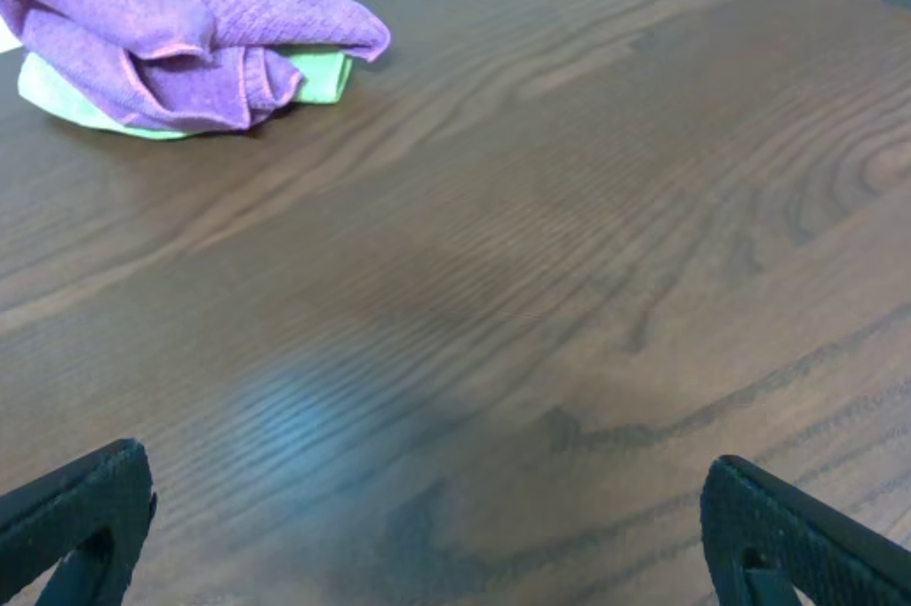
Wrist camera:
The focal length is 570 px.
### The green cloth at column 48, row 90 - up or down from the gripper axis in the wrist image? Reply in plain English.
Nudge it up.

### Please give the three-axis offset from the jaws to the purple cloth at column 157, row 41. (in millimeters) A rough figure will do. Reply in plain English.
165 millimeters left, 64 millimeters up and 304 millimeters forward in the gripper frame.

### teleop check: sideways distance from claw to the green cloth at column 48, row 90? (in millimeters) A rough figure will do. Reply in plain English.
Probably 256 millimeters left.

